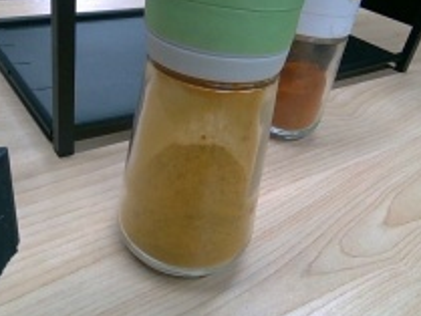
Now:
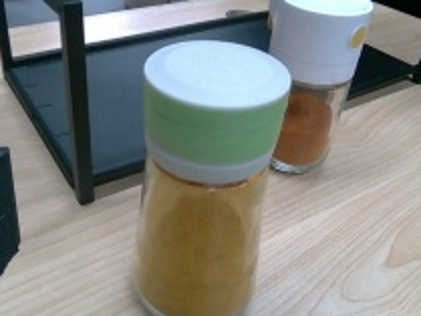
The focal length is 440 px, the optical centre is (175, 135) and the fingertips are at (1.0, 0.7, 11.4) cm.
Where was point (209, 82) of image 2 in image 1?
out of view
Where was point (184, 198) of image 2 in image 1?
[186, 106]
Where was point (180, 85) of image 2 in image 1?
out of view
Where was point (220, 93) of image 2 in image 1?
out of view
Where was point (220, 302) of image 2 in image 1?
[218, 240]
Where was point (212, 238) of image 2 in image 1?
[215, 156]
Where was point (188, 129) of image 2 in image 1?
[199, 8]
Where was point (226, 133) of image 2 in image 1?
[243, 13]
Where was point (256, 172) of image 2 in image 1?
[269, 76]
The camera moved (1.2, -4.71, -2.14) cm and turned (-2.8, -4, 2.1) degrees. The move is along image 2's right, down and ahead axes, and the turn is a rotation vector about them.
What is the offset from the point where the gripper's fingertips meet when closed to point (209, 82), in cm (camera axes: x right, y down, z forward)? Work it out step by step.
In image 1: out of view, so can't triangulate
Estimated depth ~ 16.7 cm
Right of the camera = (x - centre x) * depth / focal length = (209 - 175) * 16.7 / 440 = 1.3 cm
Down from the camera = (y - centre y) * depth / focal length = (82 - 135) * 16.7 / 440 = -2.0 cm
From the fingertips = (right, down, depth) - fingertips = (1.3, -2.0, 16.7) - (1.0, 0.7, 11.4) = (0.3, -2.7, 5.3) cm
If I closed now, would that point be between the fingertips? no
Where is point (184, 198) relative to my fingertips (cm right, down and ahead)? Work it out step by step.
In image 1: (186, 106)
Lens distortion: small
Corrected for the turn = (186, 106) rotated by (2.8, 4, -2.1) degrees = (215, 83)
Shift in y = 83 - 198 = -115 px
Pixels from centre = 83 - 135 = -52 px
Depth = (focal length * move down - pixels from centre * move ahead) / shift = (440 * (-4.71) - (-52) * (-2.14)) / (-115) = (-2072.4 - 111.28) / (-115) = -2183.68 / (-115) = 19.0 cm
Right of the camera = (x - centre x) * depth / focal length = (184 - 175) * 19.0 / 440 = 0.4 cm
Down from the camera = (y - centre y) * depth / focal length = (198 - 135) * 19.0 / 440 = 2.7 cm
From the fingertips = (right, down, depth) - fingertips = (0.4, 2.7, 19.0) - (1.0, 0.7, 11.4) = (-0.6, 2.0, 7.6) cm
If I closed now, would that point be between the fingertips? no
